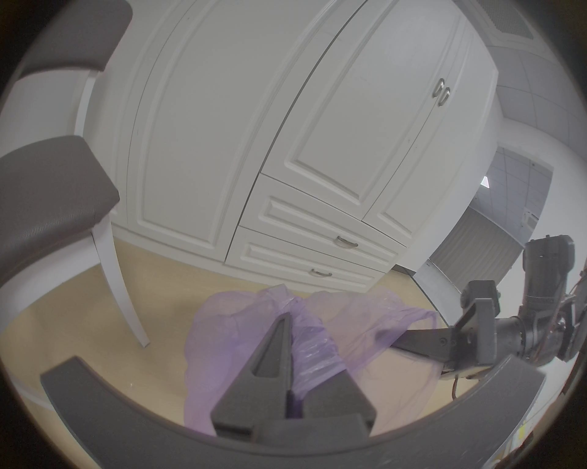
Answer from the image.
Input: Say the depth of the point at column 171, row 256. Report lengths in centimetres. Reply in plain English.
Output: The point at column 171, row 256 appears at a camera distance of 52.5 centimetres.
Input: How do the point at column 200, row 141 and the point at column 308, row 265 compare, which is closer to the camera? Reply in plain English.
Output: When the point at column 200, row 141 and the point at column 308, row 265 are compared by distance to the camera, the closer is the point at column 200, row 141.
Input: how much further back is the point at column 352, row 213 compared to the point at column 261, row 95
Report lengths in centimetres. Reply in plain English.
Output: From the viewpoint, the point at column 352, row 213 is farther than the point at column 261, row 95 by approximately 23.9 centimetres.
